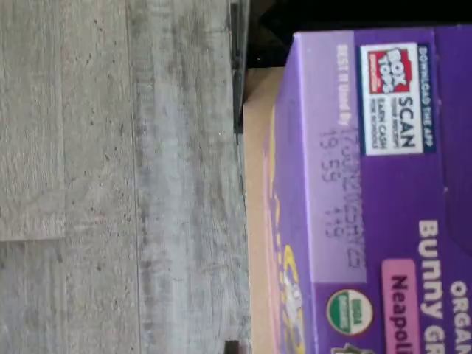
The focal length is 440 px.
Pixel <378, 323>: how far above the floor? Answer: 27.4 centimeters
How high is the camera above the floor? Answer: 37.2 centimeters
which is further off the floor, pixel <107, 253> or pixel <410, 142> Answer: Pixel <410, 142>
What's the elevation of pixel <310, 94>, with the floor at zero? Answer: 27.3 centimeters
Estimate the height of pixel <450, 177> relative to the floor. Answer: 27.6 centimeters
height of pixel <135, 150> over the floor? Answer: 0.0 centimeters
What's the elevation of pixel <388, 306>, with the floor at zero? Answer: 27.5 centimeters
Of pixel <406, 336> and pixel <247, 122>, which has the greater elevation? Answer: Pixel <406, 336>
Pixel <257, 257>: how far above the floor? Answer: 7.1 centimeters
